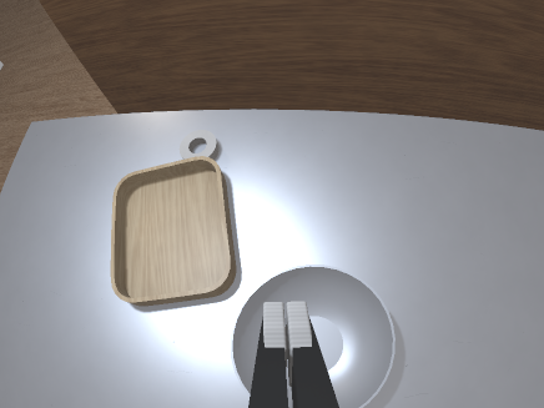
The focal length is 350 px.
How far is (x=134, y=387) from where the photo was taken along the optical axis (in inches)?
17.21

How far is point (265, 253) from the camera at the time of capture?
0.50 metres

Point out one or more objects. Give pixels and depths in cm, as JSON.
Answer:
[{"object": "tray", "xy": [172, 233], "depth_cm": 52.8}, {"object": "bowl", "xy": [337, 326], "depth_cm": 43.9}]

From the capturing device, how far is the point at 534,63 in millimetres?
655

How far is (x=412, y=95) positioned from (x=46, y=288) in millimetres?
967

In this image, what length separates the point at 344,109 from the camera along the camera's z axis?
38.23 inches

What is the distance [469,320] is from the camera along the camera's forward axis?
0.42 m

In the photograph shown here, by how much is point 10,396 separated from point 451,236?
2.618 feet

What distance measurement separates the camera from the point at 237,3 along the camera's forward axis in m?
0.68

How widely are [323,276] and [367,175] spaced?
0.19 m

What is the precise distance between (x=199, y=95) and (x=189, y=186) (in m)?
0.53

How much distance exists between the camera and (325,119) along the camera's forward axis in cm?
58.4

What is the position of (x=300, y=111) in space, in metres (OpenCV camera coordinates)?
(0.049, -0.162, 0.597)

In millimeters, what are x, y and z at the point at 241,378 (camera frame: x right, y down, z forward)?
(-36, 206, 376)

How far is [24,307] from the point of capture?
50.9 cm
